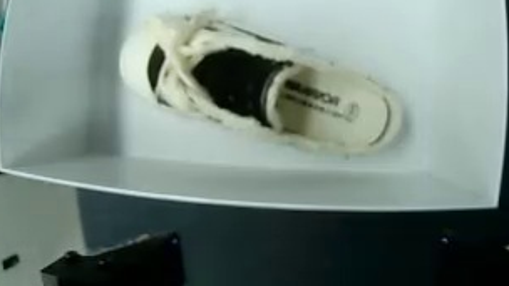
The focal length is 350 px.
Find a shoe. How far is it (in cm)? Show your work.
Location: (203, 66)
Edges: (245, 129), (277, 43)
Size in pixels = √((277 - 245)² + (129 - 43)²) = 92 px
True size ≈ 7.2 cm
Depth = focal length · true size / size in pixels = 350 · 7.2 / 92 = 27.4 cm
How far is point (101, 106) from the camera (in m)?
0.340
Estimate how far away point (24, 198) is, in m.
0.502
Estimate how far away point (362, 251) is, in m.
0.345
